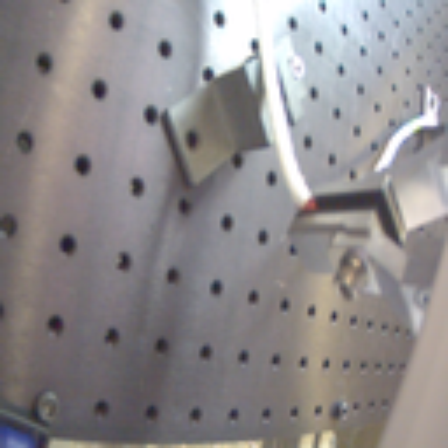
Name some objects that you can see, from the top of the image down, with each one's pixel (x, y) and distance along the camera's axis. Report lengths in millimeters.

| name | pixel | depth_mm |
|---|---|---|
| metal screw | [295, 64] | 198 |
| metal screw | [8, 225] | 138 |
| metal screw | [47, 404] | 132 |
| metal screw | [341, 411] | 245 |

